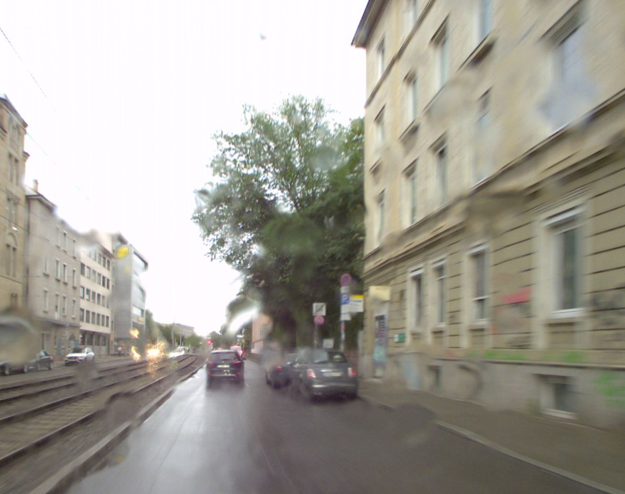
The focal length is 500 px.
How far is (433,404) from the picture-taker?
38.9ft

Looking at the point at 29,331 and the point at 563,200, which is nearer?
the point at 563,200

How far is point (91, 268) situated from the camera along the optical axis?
66282 mm

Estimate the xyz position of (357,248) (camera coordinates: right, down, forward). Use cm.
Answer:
(176, 20, 2373)

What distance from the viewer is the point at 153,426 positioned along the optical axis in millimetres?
8929

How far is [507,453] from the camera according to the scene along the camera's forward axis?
723cm

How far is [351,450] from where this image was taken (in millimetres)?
7191

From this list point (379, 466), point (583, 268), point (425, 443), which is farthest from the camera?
point (583, 268)

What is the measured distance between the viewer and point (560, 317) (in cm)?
1028

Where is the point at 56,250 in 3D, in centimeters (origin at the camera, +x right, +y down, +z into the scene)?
(-2547, -2, 4649)

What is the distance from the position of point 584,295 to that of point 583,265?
1.67 feet

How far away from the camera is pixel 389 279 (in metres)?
19.8

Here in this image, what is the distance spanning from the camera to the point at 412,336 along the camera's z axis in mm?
17312

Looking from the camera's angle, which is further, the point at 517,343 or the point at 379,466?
the point at 517,343

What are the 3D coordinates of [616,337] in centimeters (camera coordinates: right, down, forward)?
(467, 151, 891)

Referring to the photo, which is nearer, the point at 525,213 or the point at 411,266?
the point at 525,213

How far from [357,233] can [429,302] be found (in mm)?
7329

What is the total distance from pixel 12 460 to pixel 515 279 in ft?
34.0

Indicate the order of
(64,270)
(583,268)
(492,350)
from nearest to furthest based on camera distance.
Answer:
(583,268) → (492,350) → (64,270)

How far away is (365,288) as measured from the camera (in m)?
22.6

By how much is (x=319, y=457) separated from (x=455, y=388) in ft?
25.7

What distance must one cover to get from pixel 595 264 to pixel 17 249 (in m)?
38.9

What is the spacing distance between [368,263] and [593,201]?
41.7 feet
